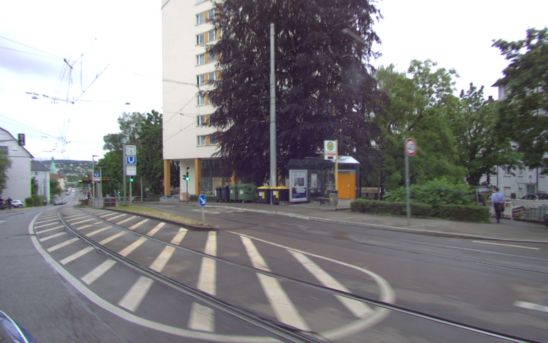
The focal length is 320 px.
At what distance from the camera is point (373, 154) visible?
24.9 meters

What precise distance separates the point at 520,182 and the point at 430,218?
4054cm

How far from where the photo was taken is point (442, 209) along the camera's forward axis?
13532mm

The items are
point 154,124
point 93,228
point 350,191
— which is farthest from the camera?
point 154,124

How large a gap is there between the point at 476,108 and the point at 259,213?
91.3 ft

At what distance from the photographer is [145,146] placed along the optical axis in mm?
55994

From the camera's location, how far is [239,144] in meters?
26.2

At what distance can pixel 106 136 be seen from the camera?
67.6 m

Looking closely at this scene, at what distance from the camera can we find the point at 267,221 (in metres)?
11.9

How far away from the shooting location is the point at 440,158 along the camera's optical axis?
912 inches

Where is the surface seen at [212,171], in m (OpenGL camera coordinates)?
(-8.93, 0.01, -46.94)

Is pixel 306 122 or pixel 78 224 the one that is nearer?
pixel 78 224

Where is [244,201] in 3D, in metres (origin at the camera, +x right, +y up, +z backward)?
(-1.91, -1.89, -21.33)

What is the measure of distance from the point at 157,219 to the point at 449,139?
23.3 meters

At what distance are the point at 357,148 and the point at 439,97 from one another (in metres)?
7.58

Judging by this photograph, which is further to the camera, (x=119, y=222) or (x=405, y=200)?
(x=405, y=200)

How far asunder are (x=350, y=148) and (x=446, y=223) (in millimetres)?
11924

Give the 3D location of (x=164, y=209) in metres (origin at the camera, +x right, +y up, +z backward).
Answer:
(-5.25, -1.79, -15.55)

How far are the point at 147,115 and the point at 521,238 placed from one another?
60421mm

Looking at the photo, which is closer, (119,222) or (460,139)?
(119,222)

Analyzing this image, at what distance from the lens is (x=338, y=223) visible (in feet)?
37.2

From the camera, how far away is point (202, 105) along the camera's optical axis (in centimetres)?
4361

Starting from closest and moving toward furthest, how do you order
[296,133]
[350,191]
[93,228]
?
[93,228] → [350,191] → [296,133]
